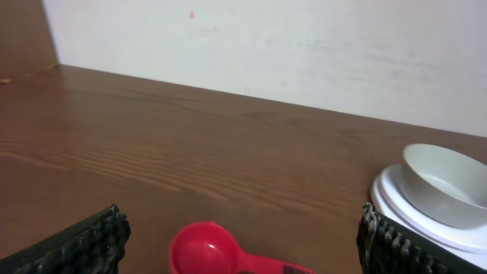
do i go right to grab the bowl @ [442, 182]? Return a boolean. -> true
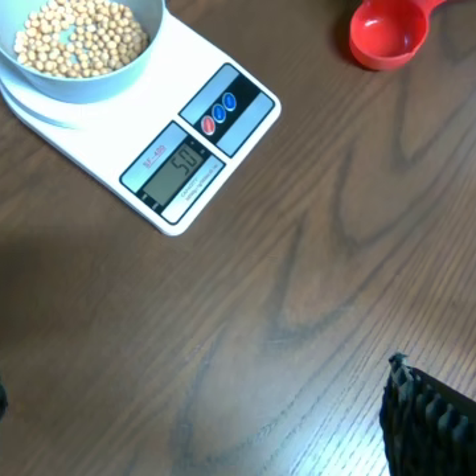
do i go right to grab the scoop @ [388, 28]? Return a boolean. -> true
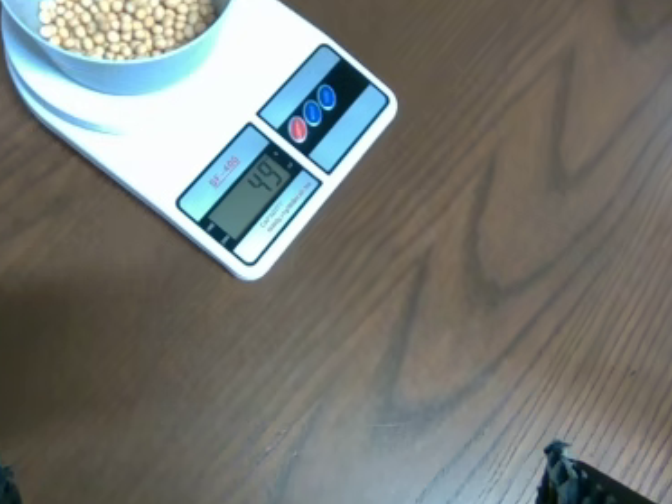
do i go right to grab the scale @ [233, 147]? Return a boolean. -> false
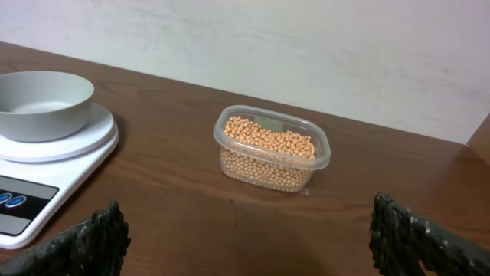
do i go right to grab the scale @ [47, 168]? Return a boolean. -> false
